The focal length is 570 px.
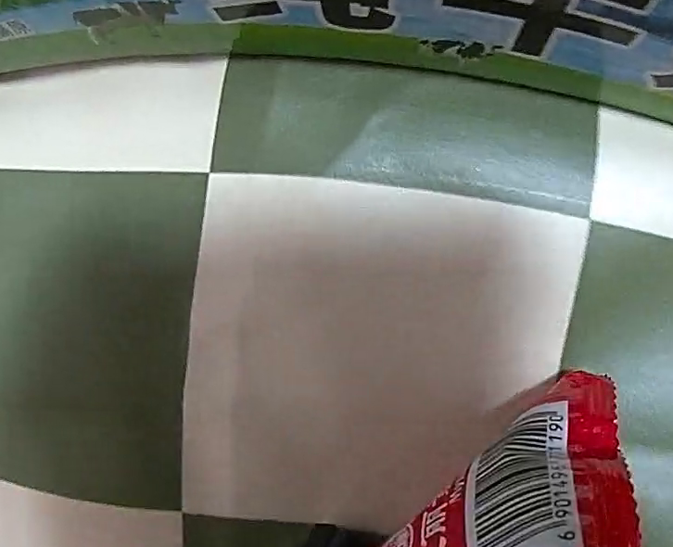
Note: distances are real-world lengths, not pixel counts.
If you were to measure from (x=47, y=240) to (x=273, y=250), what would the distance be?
5.4cm

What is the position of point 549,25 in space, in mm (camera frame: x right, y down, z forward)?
(34, -45, 89)

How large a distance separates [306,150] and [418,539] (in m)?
0.076

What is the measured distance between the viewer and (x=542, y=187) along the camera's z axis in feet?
0.349

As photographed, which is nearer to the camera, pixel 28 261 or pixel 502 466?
pixel 502 466

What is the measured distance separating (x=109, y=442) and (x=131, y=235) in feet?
0.144

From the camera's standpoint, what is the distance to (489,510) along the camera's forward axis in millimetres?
83

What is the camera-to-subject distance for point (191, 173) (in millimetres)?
115

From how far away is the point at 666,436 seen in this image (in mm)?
101

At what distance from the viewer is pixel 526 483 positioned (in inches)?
3.28

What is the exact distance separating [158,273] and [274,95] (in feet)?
0.140

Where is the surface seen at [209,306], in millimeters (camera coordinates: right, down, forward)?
(-26, 6, 113)

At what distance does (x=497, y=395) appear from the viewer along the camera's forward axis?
10.5 cm

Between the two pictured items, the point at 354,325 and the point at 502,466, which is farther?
the point at 354,325

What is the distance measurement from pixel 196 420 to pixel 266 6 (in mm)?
82

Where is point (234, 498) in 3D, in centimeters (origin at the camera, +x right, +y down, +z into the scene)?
(-2.2, 4.5, 11.0)

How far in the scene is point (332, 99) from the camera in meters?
0.112

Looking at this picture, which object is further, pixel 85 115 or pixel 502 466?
pixel 85 115

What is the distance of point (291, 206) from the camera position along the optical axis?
0.112 meters

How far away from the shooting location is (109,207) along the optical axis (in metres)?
0.117
